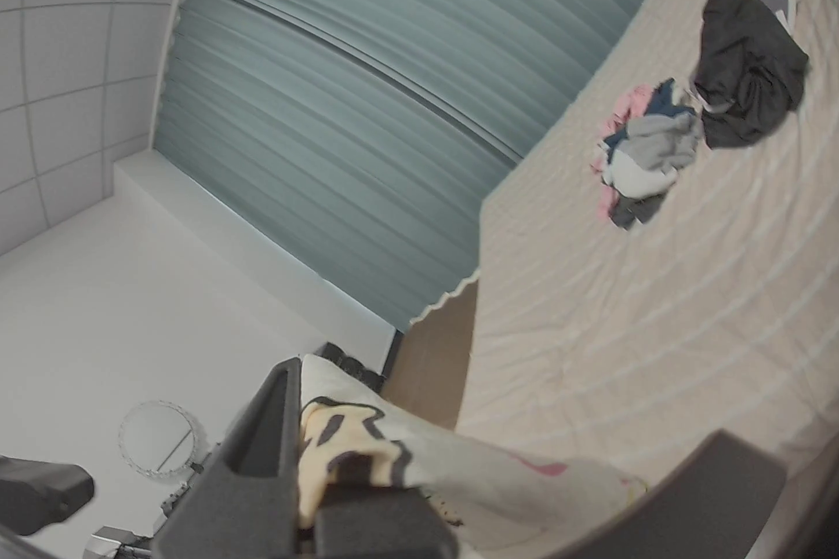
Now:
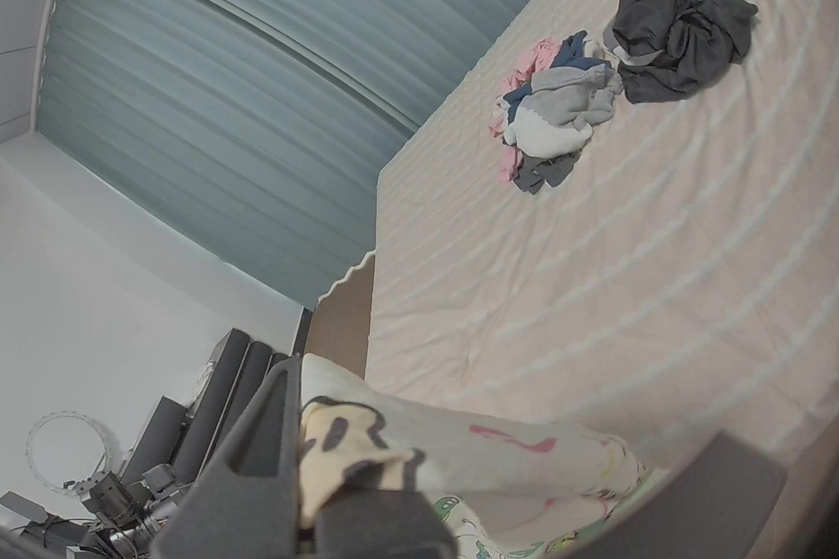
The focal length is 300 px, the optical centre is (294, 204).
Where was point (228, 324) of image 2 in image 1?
[323, 338]
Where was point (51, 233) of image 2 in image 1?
[164, 241]
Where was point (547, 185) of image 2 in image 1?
[638, 222]
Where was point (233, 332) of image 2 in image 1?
[328, 346]
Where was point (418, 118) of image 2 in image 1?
[521, 149]
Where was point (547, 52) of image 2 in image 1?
[640, 98]
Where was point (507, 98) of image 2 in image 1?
[606, 140]
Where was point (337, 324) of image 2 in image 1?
[429, 346]
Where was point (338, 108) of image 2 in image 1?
[443, 138]
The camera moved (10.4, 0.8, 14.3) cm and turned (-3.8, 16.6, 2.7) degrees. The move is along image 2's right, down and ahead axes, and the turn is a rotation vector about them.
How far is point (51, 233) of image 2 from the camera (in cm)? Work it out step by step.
Same point in image 1: (164, 241)
Lens distortion: too large to triangulate
Depth ≈ 196.9 cm
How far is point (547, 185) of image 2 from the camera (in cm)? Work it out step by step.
Same point in image 1: (638, 222)
Lens distortion: too large to triangulate
Depth ≈ 48.8 cm
